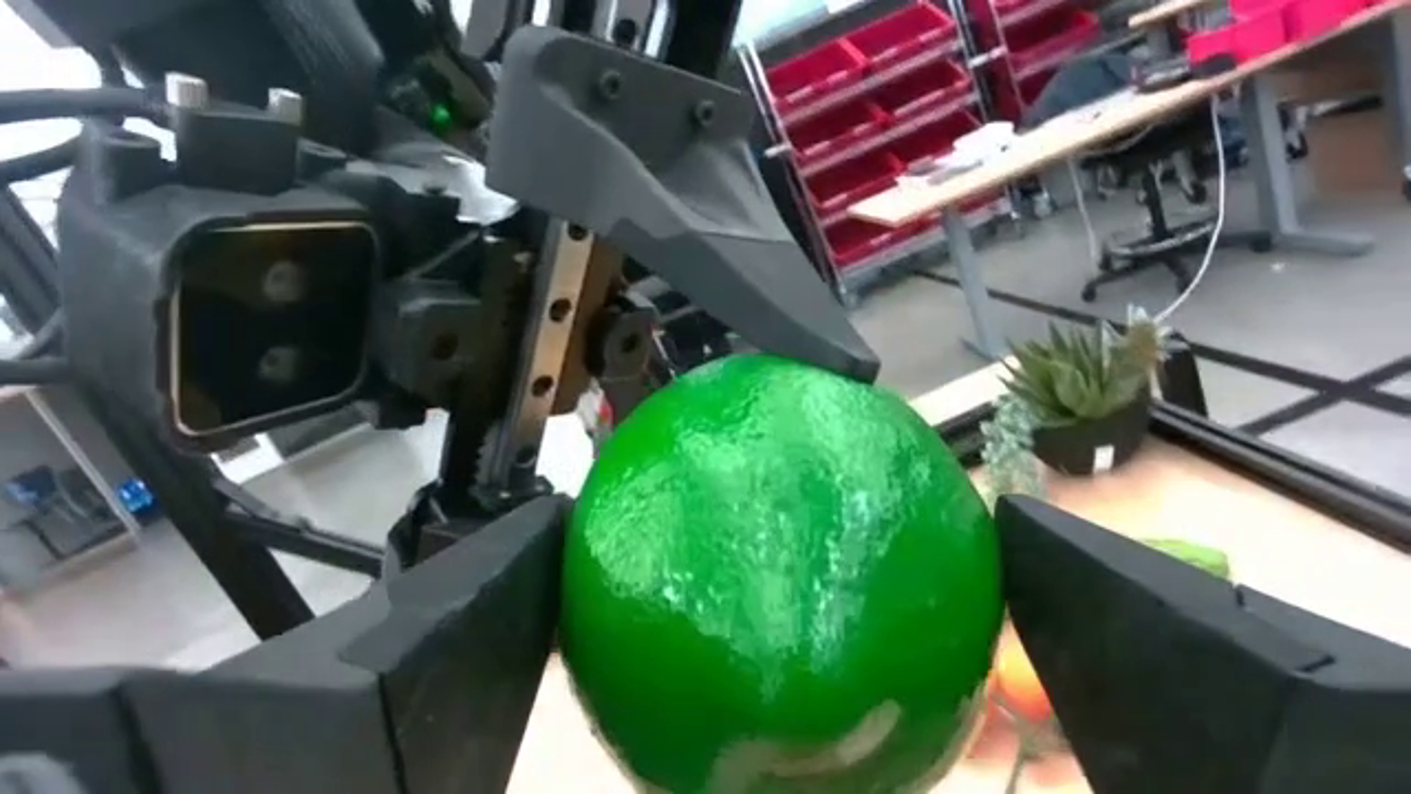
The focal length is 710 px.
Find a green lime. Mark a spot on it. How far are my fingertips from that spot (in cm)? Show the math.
Where the fingertips would meet: pixel (778, 521), depth ≈ 10.9 cm
Green lime: pixel (785, 607), depth ≈ 7.8 cm
Ahead = object depth - fingertip depth = 7.8 - 10.9 = -3.1 cm
Right of the fingertips ≈ -0.2 cm
Down from the fingertips ≈ 0.4 cm
Straight-line distance = √(ahead² + right² + down²) = √((-3.1)² + (-0.2)² + 0.4²) = 3.1 cm
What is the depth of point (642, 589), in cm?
8.2
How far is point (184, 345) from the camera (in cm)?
12.7
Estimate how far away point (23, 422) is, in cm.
381.0
